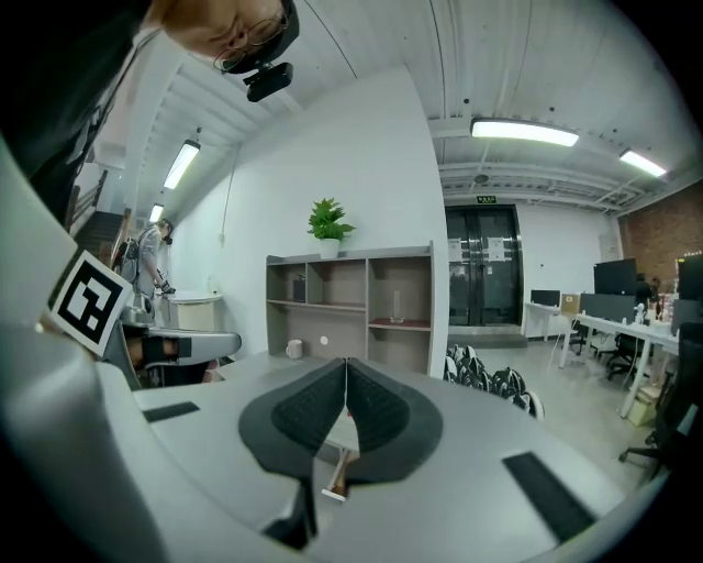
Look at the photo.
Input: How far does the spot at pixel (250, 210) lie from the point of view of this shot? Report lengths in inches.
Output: 49 inches.
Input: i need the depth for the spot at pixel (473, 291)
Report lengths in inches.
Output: 110 inches.
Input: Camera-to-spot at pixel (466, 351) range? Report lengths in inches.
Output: 62 inches.
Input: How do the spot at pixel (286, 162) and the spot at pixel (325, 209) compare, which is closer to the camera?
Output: The spot at pixel (325, 209).
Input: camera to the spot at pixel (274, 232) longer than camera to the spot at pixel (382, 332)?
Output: Yes.
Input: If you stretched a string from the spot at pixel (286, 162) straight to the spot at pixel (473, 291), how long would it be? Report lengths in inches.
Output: 140 inches.
